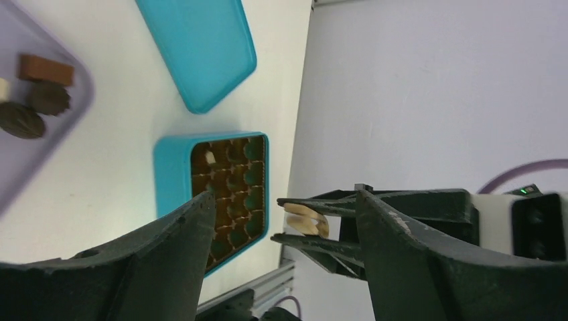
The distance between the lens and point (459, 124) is 25.0 in.
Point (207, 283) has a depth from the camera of 18.3 in.
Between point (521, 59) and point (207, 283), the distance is 29.5 in.
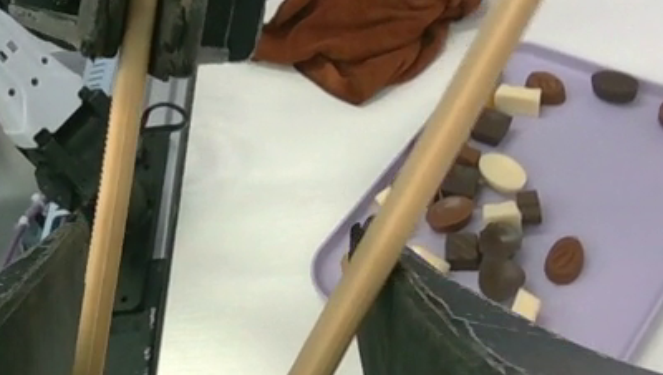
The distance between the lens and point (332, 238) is 23.2 in.
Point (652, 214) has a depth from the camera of 22.1 in.
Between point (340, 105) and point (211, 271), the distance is 7.9 in.
